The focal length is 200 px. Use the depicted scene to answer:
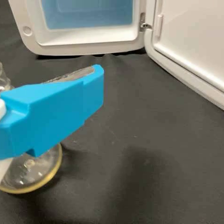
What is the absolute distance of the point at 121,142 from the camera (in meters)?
0.268

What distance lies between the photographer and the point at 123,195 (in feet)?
0.710

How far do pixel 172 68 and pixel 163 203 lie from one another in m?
0.229

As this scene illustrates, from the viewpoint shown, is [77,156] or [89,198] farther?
[77,156]

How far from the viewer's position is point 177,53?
344 millimetres

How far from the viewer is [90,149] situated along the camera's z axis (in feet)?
0.858

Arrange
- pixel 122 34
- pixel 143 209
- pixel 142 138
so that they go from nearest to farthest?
1. pixel 143 209
2. pixel 142 138
3. pixel 122 34

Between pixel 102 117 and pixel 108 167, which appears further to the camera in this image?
pixel 102 117

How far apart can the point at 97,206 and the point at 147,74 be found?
0.250 meters

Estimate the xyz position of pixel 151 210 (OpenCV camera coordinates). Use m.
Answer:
(0.039, 0.098, 0.205)

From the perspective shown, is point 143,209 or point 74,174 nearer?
point 143,209

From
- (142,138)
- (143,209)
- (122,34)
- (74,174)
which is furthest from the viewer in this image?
(122,34)

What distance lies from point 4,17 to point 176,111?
0.672m

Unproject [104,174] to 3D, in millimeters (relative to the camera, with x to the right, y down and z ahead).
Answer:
(-8, 73, 235)

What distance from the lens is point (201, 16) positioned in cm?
28.1

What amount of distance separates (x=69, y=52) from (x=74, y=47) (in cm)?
1.4

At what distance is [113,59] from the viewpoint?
0.425m

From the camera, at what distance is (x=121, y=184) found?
0.226 metres

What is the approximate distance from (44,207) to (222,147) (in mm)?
215

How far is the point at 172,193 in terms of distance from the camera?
21.8cm

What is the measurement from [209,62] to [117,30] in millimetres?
233

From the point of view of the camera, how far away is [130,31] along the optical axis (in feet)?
1.467

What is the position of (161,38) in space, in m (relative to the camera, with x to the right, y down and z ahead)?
(0.087, -0.131, 0.370)
